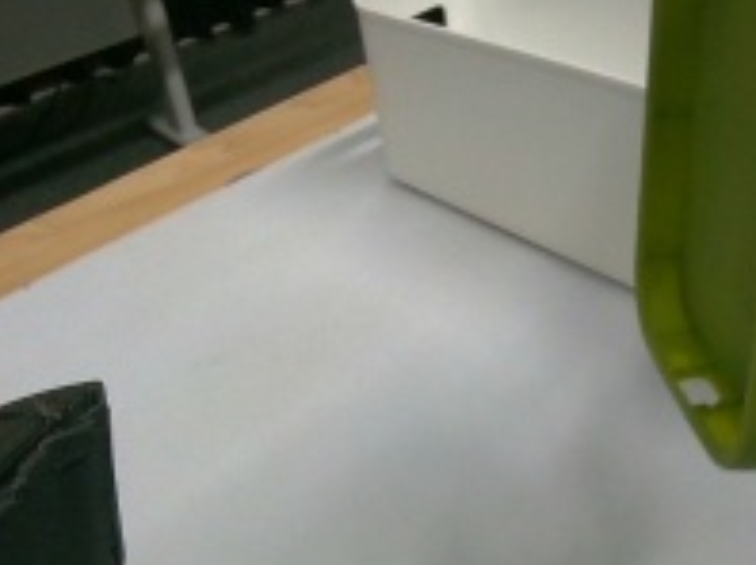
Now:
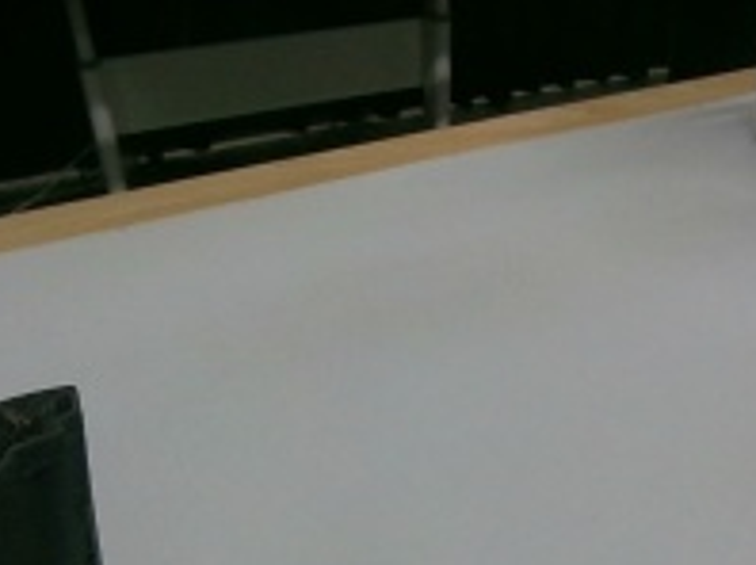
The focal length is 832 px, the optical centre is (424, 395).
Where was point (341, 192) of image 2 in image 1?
out of view
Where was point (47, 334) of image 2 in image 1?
out of view
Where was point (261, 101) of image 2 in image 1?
out of view
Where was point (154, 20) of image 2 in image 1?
out of view
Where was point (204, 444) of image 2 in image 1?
out of view
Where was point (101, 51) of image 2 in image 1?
out of view
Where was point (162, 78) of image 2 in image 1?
out of view
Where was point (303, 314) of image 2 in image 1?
out of view
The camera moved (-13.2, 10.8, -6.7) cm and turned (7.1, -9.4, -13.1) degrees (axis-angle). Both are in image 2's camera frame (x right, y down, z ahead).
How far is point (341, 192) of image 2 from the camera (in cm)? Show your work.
In image 1: out of view, so can't triangulate
Depth: about 45.5 cm
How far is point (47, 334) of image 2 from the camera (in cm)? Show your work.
In image 1: out of view, so can't triangulate
Depth: about 34.0 cm
